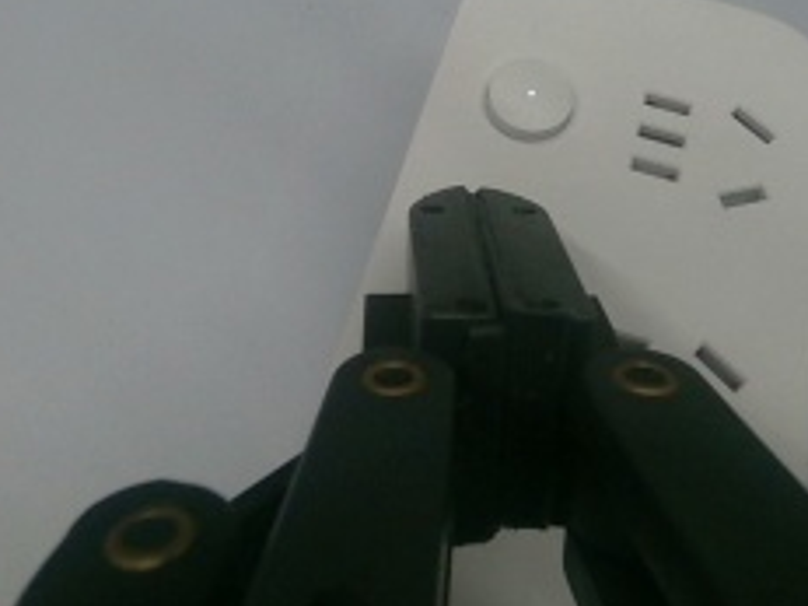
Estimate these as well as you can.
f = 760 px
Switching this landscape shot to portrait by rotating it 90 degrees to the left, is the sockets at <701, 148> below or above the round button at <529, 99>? above
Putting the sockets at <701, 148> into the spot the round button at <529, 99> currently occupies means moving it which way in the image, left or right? left
